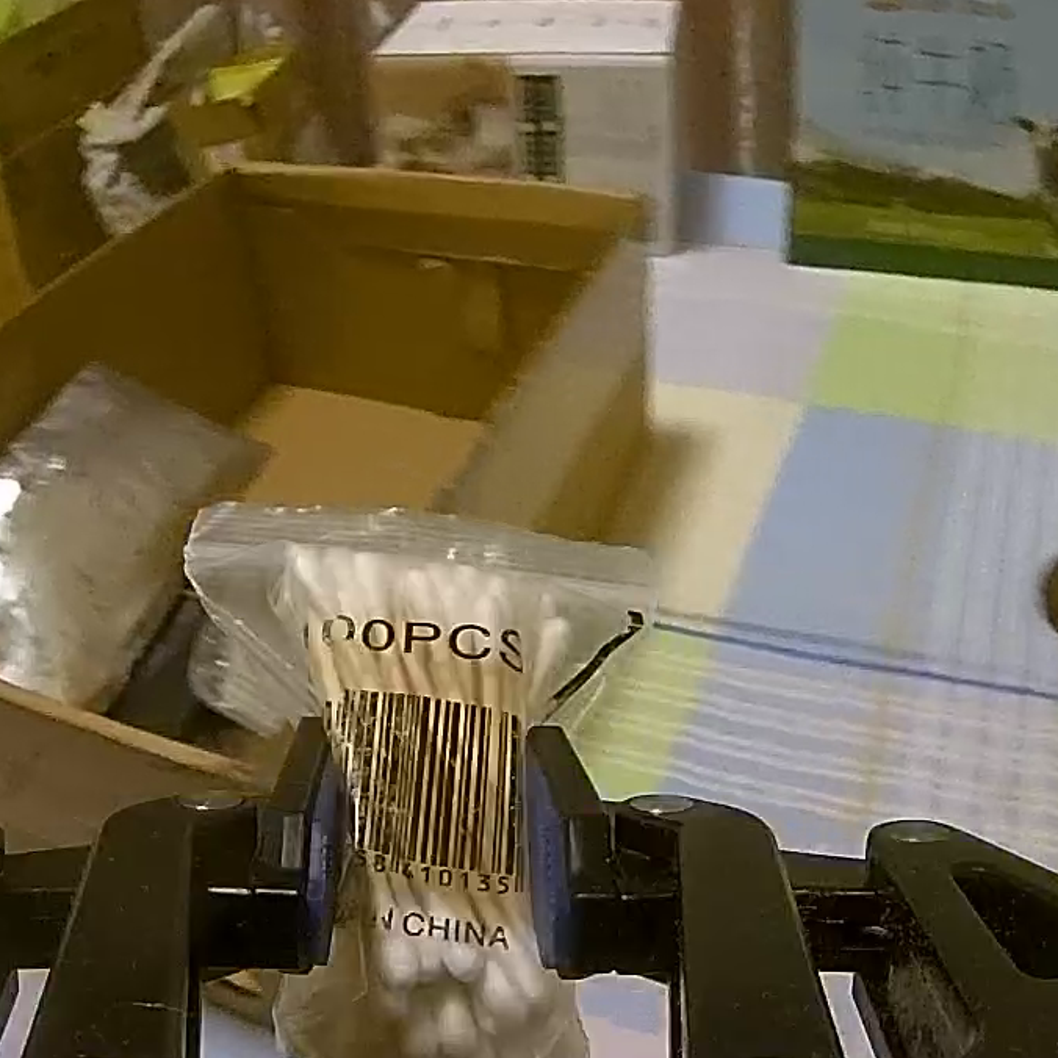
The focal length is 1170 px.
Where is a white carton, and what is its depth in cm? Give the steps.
Location: (481, 85)
Opposite edges: (374, 124), (675, 124)
Size in the image = 675 - 374 = 301 px
Physical size ≈ 18.4 cm
Depth = focal length * physical size / size in the image = 1170 * 18.4 / 301 = 71.5 cm
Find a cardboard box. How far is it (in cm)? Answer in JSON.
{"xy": [1011, 93], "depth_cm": 58.5}
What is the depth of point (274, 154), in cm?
124.5
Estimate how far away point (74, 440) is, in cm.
41.2
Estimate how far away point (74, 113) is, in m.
1.32
